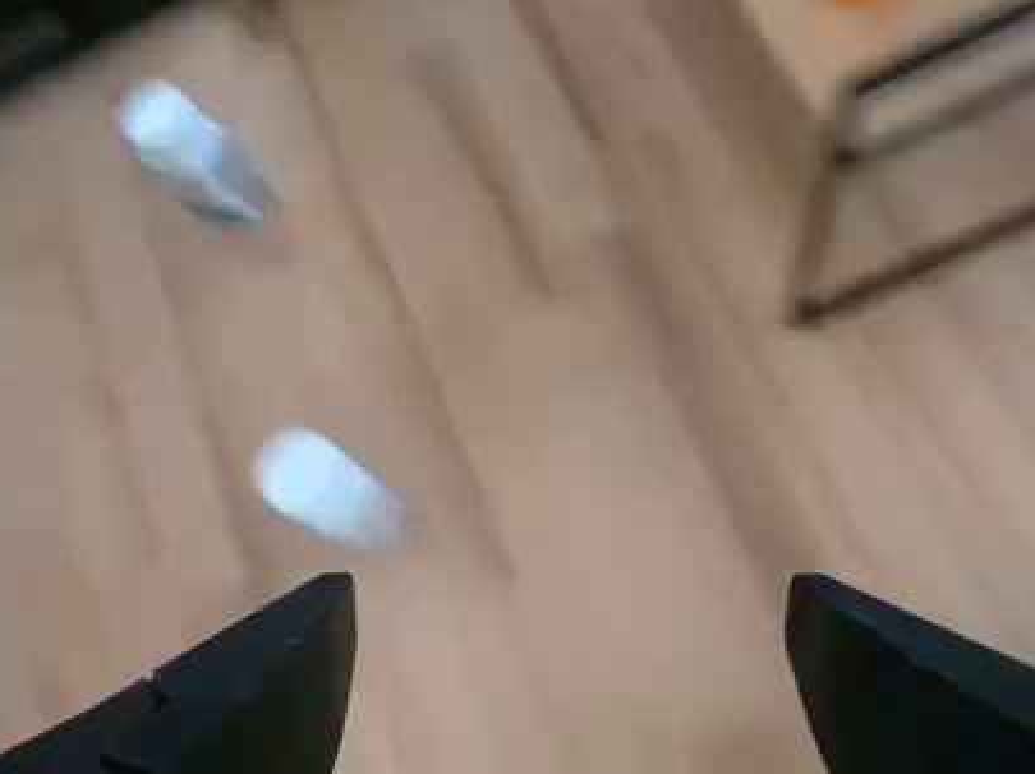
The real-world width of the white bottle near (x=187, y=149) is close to 42 mm.
